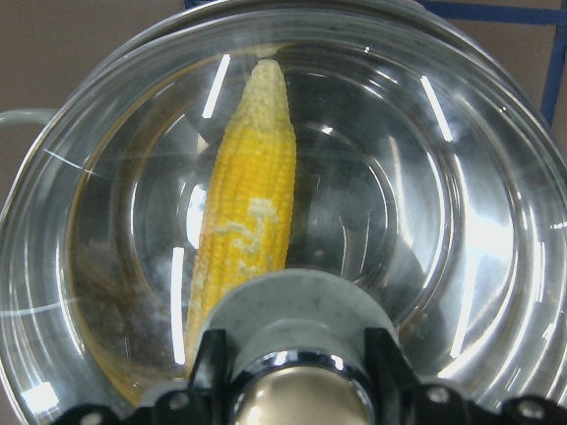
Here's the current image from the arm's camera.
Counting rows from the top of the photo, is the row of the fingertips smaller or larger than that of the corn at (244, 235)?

larger

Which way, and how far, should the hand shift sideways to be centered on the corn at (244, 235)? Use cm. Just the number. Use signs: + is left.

2.1

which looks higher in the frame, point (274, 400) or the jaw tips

the jaw tips

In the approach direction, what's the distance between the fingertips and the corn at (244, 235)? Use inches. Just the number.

2.8

